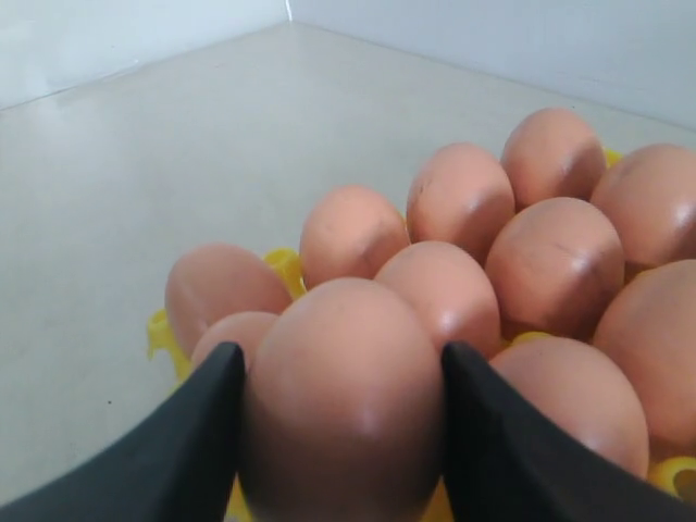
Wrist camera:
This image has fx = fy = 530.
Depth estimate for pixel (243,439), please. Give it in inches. 4.1
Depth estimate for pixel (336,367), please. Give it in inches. 3.8
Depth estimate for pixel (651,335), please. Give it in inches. 5.9
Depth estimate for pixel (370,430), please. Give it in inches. 3.7
